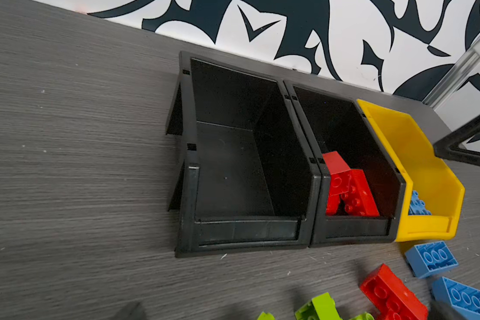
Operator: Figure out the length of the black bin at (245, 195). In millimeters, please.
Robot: 192 millimetres
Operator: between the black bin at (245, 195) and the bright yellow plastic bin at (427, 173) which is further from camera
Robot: the bright yellow plastic bin
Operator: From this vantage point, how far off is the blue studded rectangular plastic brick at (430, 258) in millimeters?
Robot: 351 millimetres
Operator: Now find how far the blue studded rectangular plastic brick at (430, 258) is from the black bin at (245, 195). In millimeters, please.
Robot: 234 millimetres
